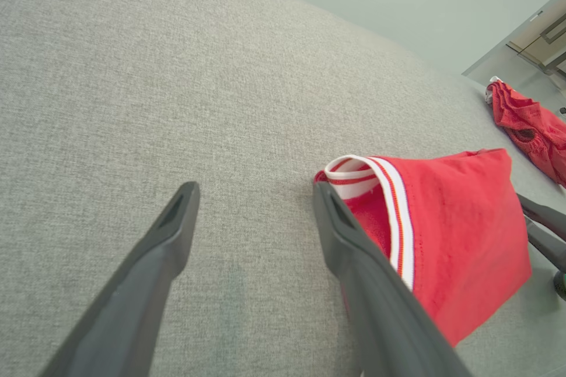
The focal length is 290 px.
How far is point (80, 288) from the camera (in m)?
0.12
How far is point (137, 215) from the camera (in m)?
0.14
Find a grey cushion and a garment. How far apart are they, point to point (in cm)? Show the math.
Grey cushion: at (79, 90), depth: about 15.9 cm
Garment: at (541, 134), depth: about 36.3 cm
Gap in the image plane: about 49.0 cm
Depth gap = 36.3 - 15.9 = 20.4 cm
Total distance = sqrt(gap in the image plane^2 + depth gap^2) = sqrt(49.0^2 + 20.4^2) = 53.1 cm
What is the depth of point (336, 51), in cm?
29.9
